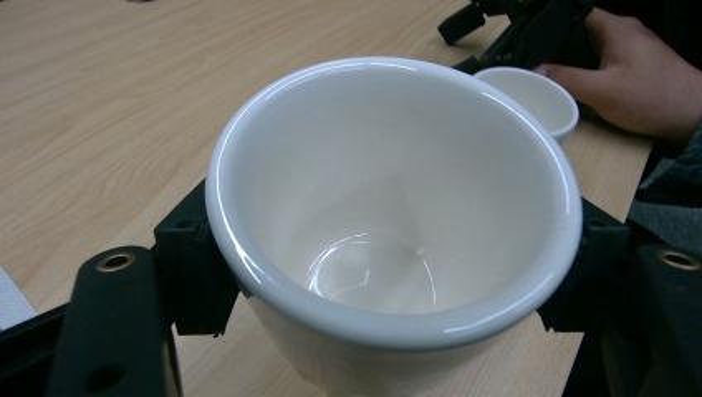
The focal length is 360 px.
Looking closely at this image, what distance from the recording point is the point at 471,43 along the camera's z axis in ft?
1.218

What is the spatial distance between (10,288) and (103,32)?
276 millimetres

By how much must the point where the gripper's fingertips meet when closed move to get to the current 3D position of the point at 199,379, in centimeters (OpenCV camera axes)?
(-7.6, 9.0, 6.1)

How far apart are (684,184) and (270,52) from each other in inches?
14.61

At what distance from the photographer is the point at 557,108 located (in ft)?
0.686

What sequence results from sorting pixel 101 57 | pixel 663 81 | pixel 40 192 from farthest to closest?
pixel 101 57, pixel 663 81, pixel 40 192

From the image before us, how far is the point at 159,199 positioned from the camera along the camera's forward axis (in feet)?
0.759

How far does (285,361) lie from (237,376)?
0.91 inches

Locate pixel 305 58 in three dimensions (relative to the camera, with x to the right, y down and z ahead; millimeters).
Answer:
(-43, -133, 340)

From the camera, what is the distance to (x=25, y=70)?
1.013ft

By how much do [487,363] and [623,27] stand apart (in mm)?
274

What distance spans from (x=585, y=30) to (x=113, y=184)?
1.227 ft

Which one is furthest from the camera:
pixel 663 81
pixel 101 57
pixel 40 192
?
pixel 101 57

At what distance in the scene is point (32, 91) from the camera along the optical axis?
0.957 feet

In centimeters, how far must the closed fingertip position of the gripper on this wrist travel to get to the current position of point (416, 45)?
30.7

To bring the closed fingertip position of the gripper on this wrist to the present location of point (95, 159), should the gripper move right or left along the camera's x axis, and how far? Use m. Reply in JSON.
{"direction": "left", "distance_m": 0.184}

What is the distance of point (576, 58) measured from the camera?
0.295 metres

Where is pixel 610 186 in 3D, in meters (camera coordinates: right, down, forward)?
(0.190, -0.009, 0.261)

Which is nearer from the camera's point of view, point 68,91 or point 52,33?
point 68,91

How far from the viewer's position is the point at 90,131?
0.267 metres

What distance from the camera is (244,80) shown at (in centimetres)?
31.5

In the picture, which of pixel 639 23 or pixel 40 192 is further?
pixel 639 23

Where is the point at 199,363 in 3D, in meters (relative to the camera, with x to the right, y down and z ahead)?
(-0.073, 0.080, 0.173)

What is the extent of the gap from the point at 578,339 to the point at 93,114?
1.189 ft

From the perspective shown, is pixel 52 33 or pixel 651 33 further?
pixel 52 33

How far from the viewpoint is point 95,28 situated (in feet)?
1.170

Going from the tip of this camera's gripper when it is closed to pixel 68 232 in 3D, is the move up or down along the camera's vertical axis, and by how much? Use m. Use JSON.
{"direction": "down", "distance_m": 0.025}
